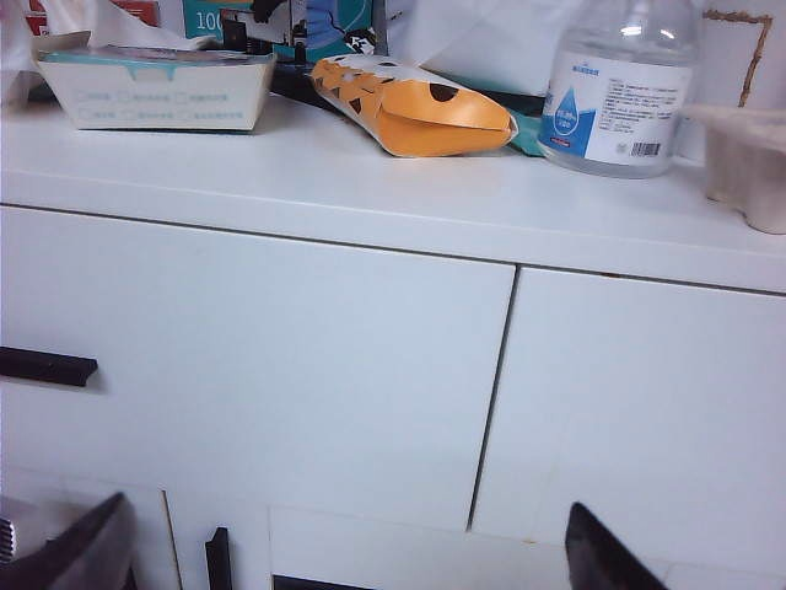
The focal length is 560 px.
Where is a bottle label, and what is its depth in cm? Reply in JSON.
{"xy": [609, 111], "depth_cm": 31.3}
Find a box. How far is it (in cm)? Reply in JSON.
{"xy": [107, 86], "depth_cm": 32.2}
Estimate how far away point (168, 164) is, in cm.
29.5
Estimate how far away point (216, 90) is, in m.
0.332
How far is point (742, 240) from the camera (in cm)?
25.8
